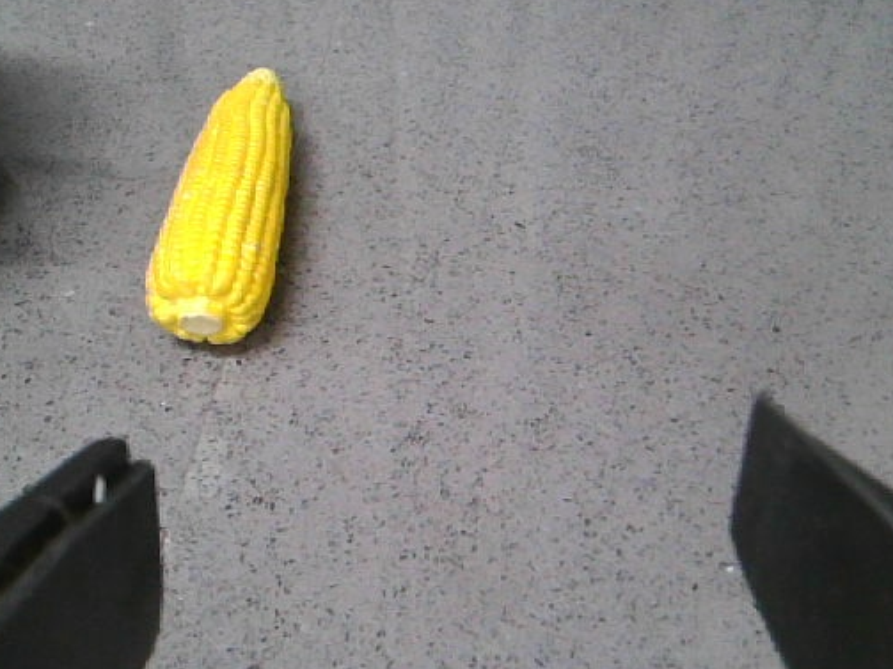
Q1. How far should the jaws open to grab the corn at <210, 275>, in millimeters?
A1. 47 mm

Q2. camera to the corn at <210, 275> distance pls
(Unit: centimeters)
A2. 34.8 cm

